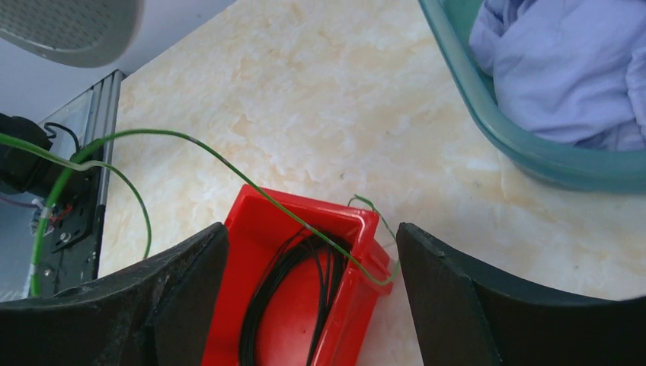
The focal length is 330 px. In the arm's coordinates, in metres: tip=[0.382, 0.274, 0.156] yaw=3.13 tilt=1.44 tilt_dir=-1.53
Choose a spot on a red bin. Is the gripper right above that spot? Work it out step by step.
Red bin: at (346, 313)
Going straight down, the gripper lands at: (355, 270)
Error right in the picture ≈ -0.008 m
Error up in the picture ≈ -0.023 m
Picture right, in the arm's axes = (cos(yaw), sin(yaw)) = (cos(3.13), sin(3.13)) = (-1.000, 0.012)
Picture up, in the arm's axes = (-sin(yaw), cos(yaw)) = (-0.012, -1.000)
Move = error right · picture right + error up · picture up = -0.008 · (-1.000, 0.012) + (-0.023) · (-0.012, -1.000) = (0.008, 0.023) m
New position = tip + move = (0.382, 0.274) + (0.008, 0.023) = (0.390, 0.297) m
Distance to move = √(0.008² + 0.023²) = 0.024 m
Lined up (within 0.02 m)? 0.024 ≥ 0.02, so no
